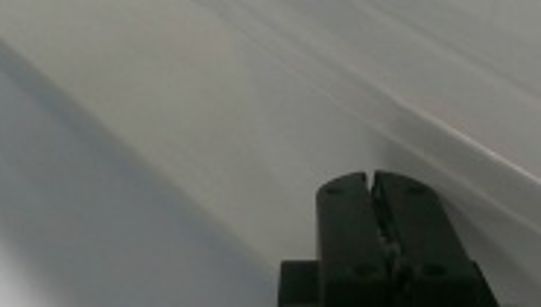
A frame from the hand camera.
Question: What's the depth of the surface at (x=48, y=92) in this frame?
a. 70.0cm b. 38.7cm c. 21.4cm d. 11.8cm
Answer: c

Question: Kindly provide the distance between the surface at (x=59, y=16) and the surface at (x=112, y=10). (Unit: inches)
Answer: 0.7in

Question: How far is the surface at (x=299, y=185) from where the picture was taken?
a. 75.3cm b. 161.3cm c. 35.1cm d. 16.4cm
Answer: d

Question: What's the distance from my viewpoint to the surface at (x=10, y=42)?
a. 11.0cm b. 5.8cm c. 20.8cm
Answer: c

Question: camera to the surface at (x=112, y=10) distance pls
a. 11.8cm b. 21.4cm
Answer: b

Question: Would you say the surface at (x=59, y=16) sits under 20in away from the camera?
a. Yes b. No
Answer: a

